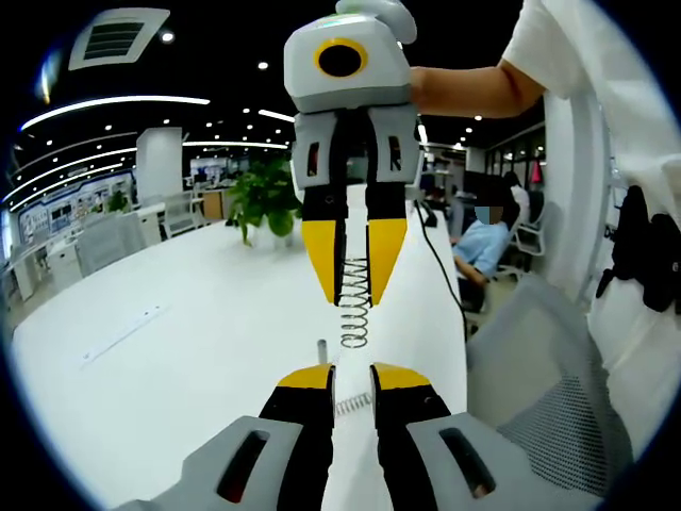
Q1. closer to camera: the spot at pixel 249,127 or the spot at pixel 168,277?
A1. The spot at pixel 168,277

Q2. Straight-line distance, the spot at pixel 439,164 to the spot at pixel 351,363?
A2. Approximately 610.3 cm

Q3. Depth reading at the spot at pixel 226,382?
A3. Approximately 24.4 cm

